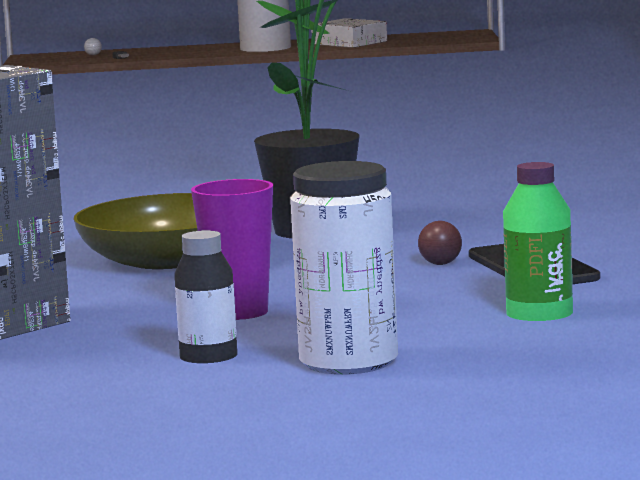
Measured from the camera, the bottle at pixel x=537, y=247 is 1.8 meters away.
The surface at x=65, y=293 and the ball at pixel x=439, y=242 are 0.3 meters apart.
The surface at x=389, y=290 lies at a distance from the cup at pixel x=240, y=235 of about 0.2 meters.
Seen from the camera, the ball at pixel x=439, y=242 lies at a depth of 2.0 meters.
